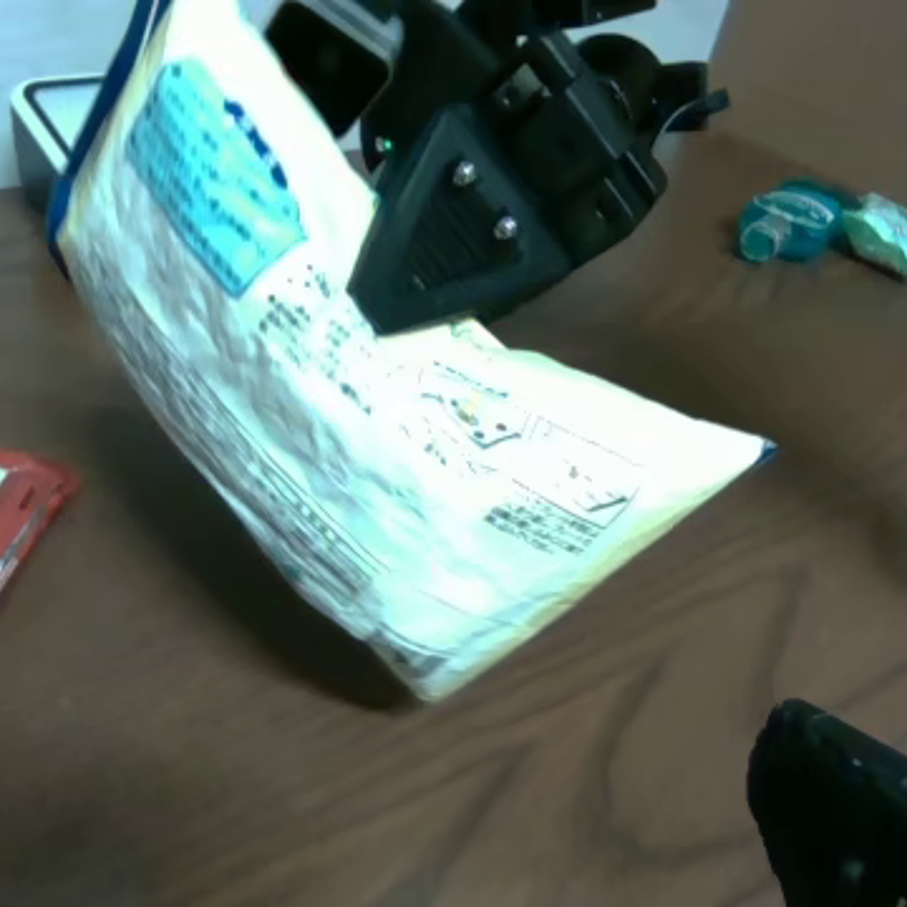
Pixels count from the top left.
Prompt: Would you say the red packet near (6,492) is left or right of the gripper?
[A] left [B] right
Response: A

Prompt: Is the red packet near (6,492) still farther away than 570 mm along the line the tool tip is pointing?
[A] Yes [B] No
Response: B

